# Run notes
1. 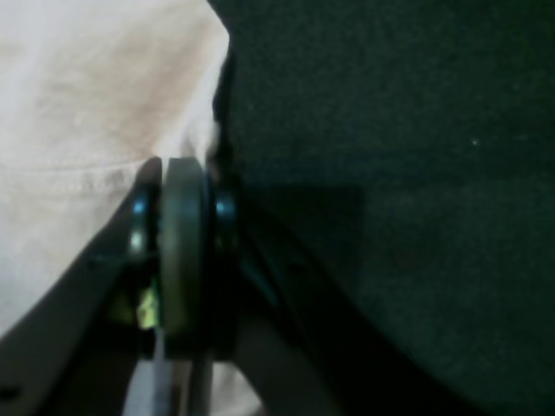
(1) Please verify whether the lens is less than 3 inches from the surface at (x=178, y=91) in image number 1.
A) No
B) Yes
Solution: A)
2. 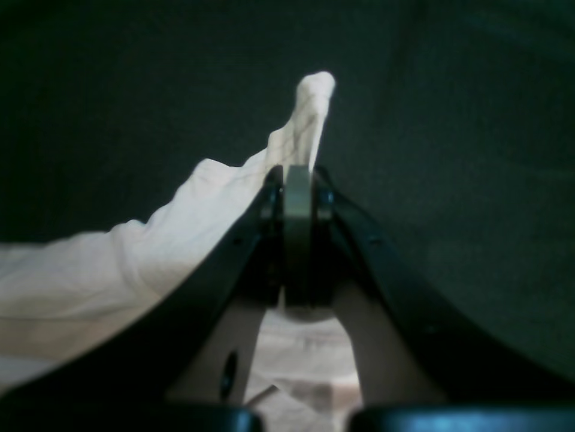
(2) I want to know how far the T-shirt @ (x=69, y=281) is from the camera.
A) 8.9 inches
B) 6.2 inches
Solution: A)
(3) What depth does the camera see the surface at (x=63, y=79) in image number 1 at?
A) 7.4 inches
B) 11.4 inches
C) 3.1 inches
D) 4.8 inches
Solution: D)
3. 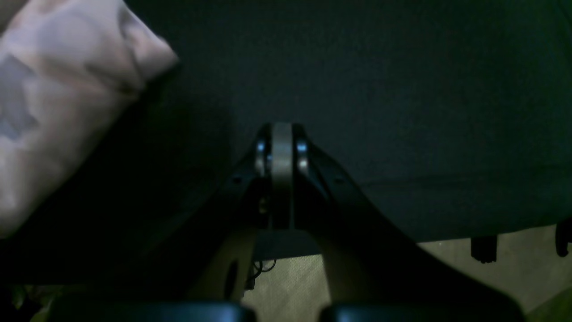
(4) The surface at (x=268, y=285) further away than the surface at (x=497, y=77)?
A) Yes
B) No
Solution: A)
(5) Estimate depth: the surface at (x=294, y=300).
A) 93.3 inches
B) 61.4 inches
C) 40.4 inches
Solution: C)
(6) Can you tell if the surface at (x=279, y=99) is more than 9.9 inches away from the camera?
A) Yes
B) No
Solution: B)
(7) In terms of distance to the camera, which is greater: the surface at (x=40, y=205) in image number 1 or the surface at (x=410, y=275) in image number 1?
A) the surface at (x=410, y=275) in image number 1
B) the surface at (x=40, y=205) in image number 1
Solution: A)
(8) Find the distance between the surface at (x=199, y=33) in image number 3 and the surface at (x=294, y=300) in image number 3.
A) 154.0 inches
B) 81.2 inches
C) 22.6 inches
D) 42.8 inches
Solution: D)
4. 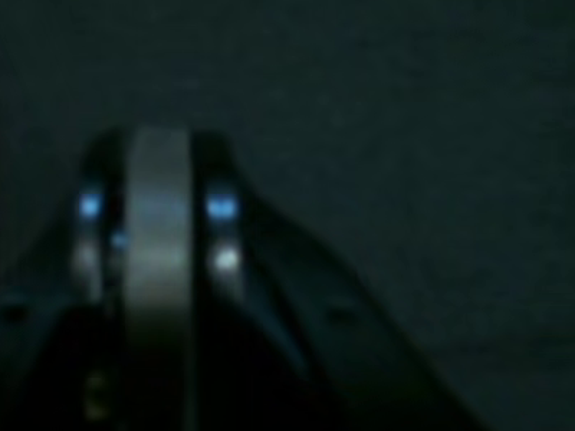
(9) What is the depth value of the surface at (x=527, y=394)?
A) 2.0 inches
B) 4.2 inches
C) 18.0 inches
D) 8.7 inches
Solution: D)
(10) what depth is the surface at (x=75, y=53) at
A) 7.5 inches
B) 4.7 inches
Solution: A)
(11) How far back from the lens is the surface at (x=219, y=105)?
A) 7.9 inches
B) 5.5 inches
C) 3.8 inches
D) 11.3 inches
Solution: A)
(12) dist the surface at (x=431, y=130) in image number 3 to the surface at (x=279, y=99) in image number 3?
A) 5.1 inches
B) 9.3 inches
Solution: A)
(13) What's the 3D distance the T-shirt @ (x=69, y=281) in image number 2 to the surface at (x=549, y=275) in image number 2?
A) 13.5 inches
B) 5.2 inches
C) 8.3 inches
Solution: A)
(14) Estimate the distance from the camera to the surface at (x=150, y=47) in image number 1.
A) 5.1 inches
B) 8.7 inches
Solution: A)
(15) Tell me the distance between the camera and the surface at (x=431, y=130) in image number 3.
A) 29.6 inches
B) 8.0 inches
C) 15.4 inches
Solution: B)
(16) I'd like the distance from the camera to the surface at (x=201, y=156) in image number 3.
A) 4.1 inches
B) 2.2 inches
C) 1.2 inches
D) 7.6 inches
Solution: D)
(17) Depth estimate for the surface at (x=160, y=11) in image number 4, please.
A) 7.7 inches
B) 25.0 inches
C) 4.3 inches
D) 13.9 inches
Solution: A)
